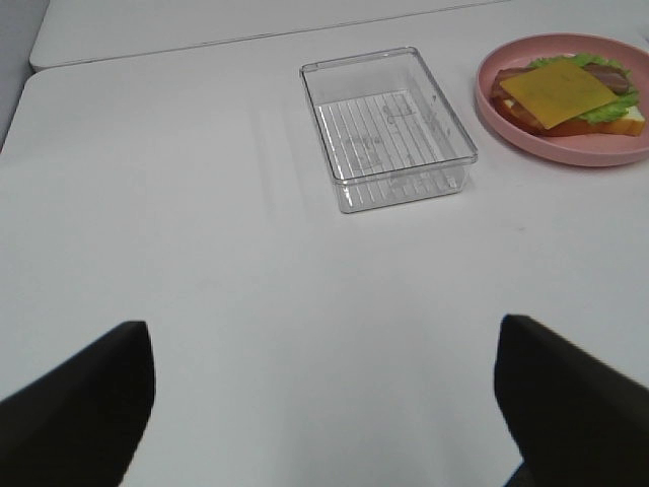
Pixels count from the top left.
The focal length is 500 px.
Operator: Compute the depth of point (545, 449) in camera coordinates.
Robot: 100mm
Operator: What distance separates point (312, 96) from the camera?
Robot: 578mm
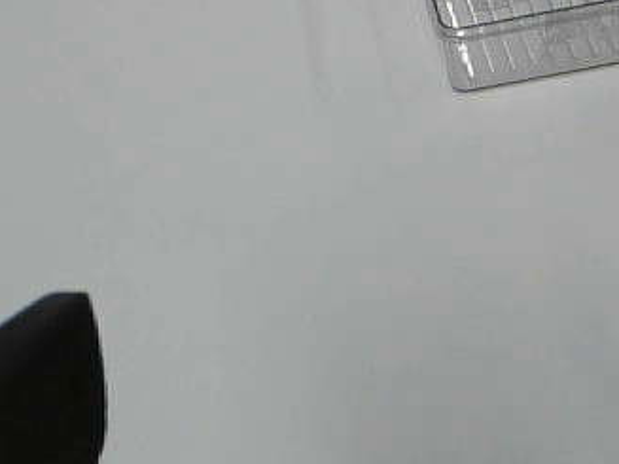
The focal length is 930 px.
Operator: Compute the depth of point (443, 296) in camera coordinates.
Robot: 401mm
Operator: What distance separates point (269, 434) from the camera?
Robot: 381mm
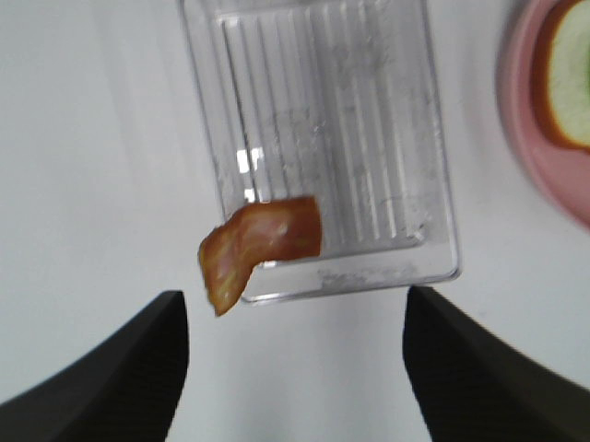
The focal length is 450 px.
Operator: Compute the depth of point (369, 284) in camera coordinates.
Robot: 315mm
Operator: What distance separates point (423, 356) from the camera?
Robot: 106mm
